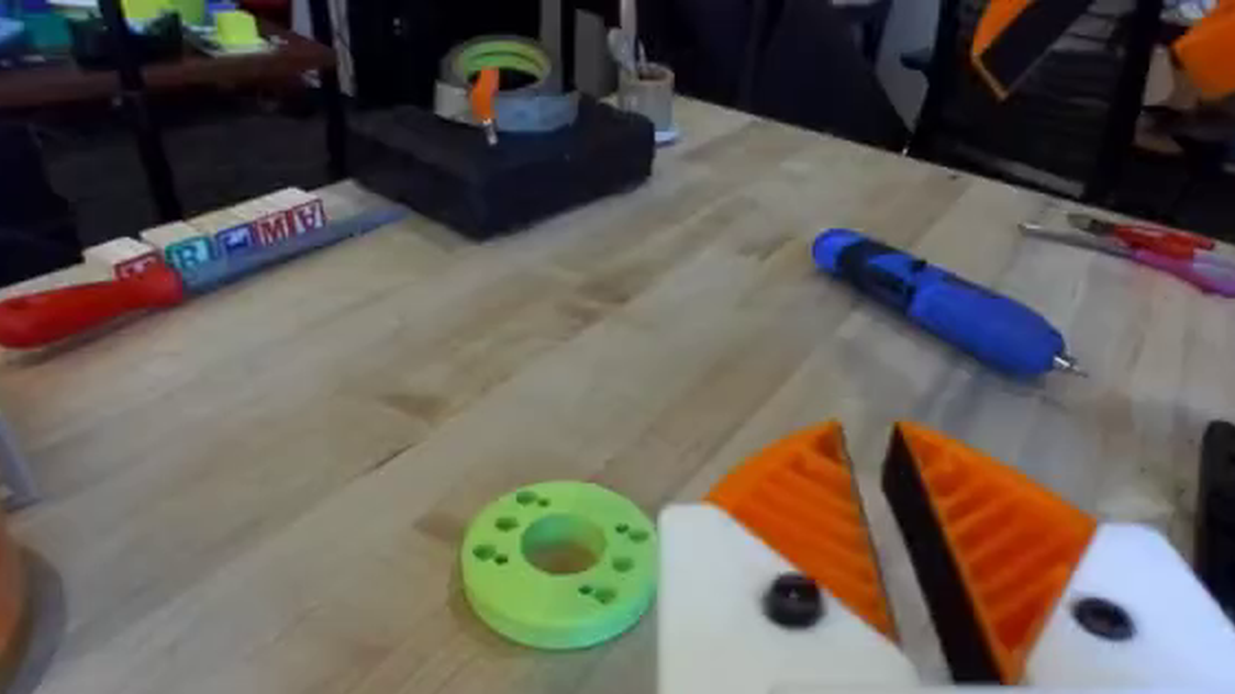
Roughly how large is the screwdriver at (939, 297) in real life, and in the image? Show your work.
True span ≈ 21.8 cm
Edges: (821, 232), (1077, 374)
Apparent span = √((1077 - 821)² + (374 - 232)²) = 293 px
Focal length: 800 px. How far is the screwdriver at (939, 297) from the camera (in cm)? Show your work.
Distance from the camera = focal length · true span / apparent span = 800 · 21.8 / 293 = 59.5 cm
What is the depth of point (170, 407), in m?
0.442
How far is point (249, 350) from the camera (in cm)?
49.4
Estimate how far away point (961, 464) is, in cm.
15.0
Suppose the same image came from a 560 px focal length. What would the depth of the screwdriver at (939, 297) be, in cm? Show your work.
Distance from the camera = focal length · true span / apparent span = 560 · 21.8 / 293 = 41.7 cm
